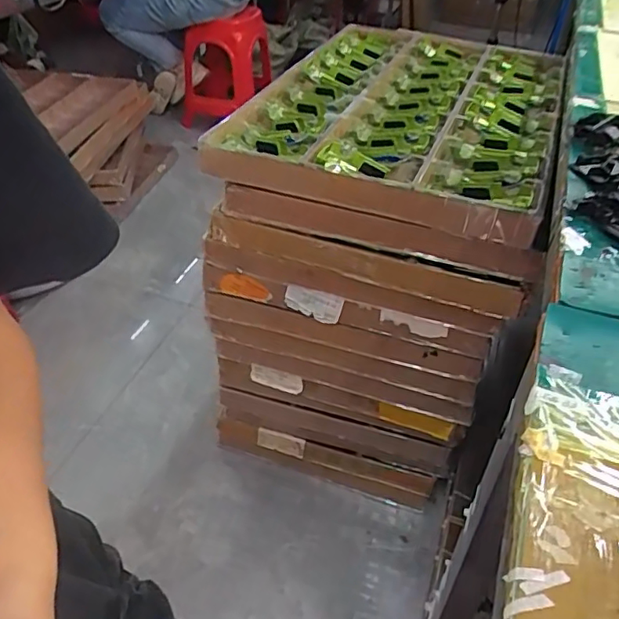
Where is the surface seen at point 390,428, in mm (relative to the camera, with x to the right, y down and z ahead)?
(145, 214, 1004)

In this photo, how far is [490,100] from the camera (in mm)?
952

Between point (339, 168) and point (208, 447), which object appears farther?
point (208, 447)

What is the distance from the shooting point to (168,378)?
1334 mm

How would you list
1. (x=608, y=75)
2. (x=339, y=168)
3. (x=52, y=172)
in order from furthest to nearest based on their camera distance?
(x=608, y=75)
(x=339, y=168)
(x=52, y=172)

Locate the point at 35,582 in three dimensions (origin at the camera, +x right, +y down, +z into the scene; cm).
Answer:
(-9.7, 9.7, 19.9)

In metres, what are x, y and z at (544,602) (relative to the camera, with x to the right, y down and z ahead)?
(0.091, 0.114, 0.218)

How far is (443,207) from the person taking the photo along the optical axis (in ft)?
2.211

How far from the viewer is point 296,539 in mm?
1092

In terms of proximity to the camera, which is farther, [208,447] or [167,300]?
[167,300]

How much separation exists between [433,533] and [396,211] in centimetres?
70.9

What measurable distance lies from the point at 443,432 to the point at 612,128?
0.571 m

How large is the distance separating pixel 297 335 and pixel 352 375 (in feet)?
0.377

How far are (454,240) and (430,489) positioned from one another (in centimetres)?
57.9

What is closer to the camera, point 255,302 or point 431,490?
point 255,302

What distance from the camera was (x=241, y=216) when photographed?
80.1cm

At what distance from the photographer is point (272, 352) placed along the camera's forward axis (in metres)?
0.960

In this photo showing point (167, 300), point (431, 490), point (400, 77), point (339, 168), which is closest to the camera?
point (339, 168)

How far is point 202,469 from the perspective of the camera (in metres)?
1.173

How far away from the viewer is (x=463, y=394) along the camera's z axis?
872mm

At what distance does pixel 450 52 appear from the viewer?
1.084 metres

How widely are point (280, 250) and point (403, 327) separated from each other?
215 millimetres

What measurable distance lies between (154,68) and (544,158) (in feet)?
6.275
